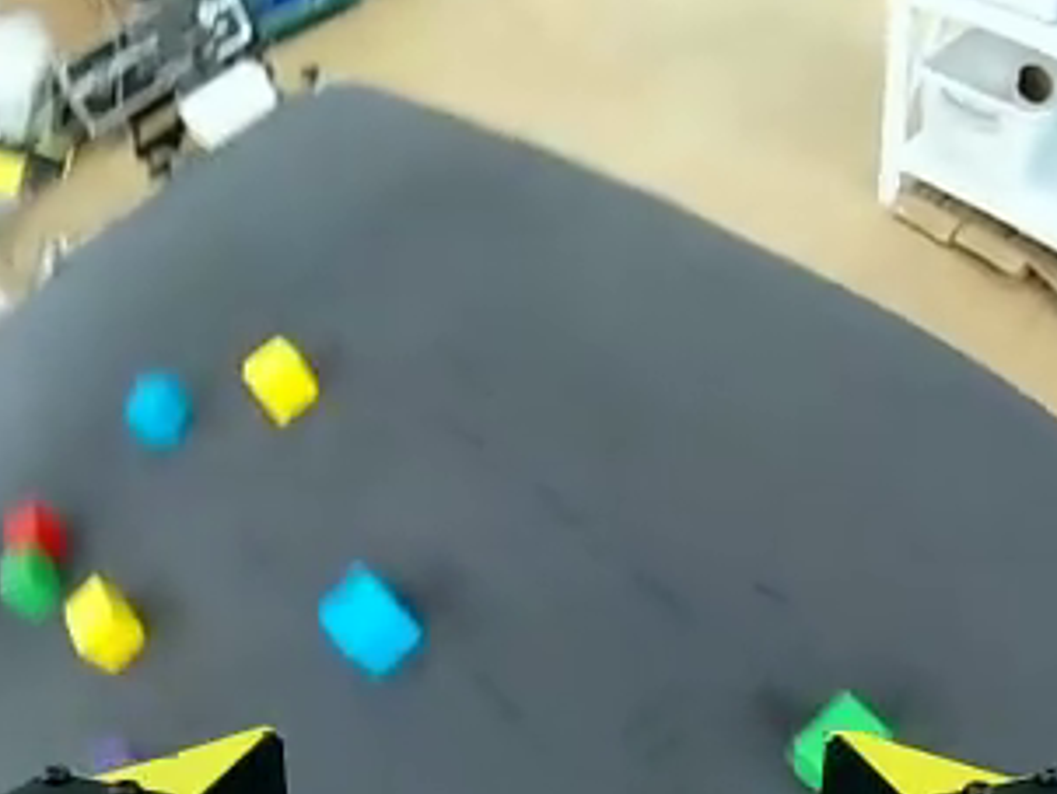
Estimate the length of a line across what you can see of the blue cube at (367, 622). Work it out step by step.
Real size ≈ 4.5 cm
Edge pixels: (332, 587), (404, 659)
Size in pixels = sqrt((404 - 332)^2 + (659 - 587)^2) = 102 px
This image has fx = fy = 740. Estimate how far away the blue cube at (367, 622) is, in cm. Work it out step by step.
Depth = focal length * real size / size in pixels = 740 * 4.5 / 102 = 32.6 cm
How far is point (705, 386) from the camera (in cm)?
38.7
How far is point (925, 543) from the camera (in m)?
0.313
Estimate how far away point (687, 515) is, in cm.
34.5
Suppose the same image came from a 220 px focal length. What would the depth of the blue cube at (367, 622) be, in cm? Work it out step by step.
Depth = focal length * real size / size in pixels = 220 * 4.5 / 102 = 9.7 cm
